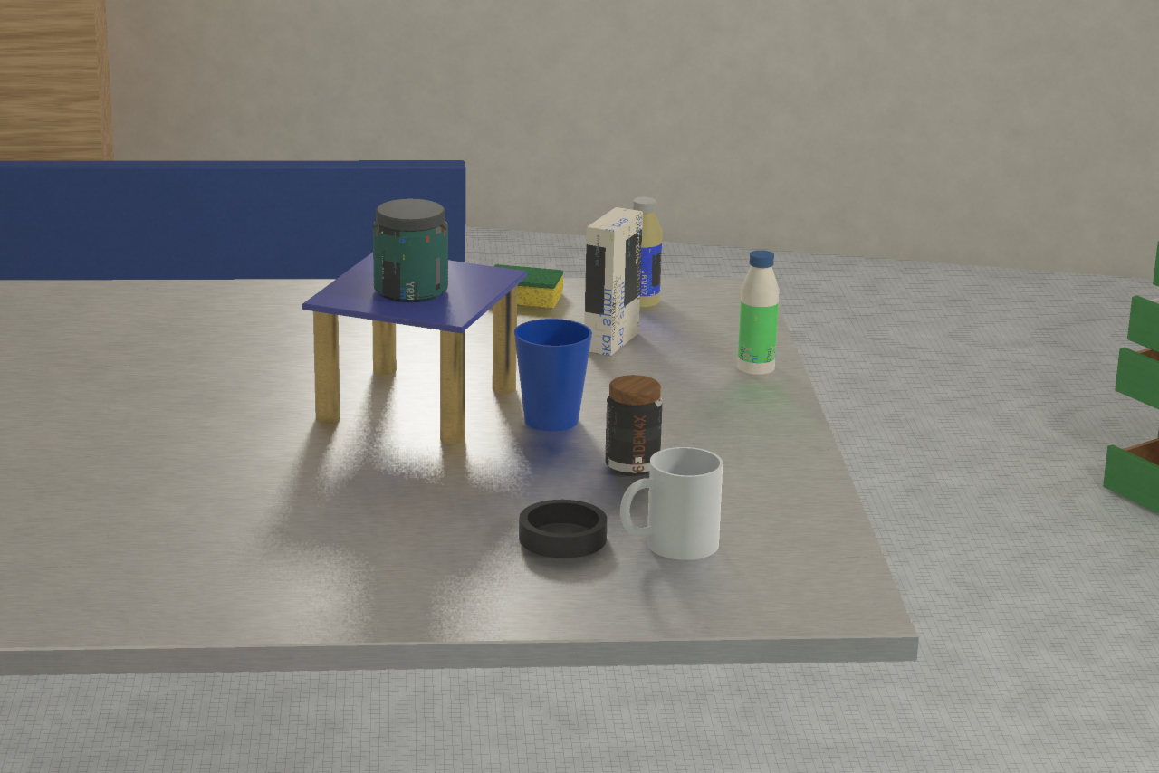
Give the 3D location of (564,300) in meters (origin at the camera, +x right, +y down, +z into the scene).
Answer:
(-0.020, -0.115, 3.185)

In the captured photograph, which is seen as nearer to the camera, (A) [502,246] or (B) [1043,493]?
(B) [1043,493]

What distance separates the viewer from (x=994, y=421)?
4407 mm

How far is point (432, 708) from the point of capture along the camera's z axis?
11.118 ft

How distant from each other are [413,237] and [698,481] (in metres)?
0.49

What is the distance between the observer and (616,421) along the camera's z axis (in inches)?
104.02

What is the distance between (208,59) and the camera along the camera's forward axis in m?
5.35

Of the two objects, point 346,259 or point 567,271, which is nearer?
point 346,259

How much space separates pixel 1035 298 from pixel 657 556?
2.73 meters

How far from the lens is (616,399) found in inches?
103.80

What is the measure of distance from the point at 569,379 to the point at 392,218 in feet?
0.91

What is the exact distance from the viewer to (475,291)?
277.9cm

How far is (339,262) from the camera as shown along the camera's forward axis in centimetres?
442.7

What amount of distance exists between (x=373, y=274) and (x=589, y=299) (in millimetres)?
339

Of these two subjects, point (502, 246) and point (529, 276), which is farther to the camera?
point (502, 246)

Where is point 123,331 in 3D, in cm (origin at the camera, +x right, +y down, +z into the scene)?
(-58.7, -7.0, 304.5)

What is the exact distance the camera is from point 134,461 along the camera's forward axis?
2.67 m

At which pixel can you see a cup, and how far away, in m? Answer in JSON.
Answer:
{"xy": [552, 371], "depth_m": 2.737}
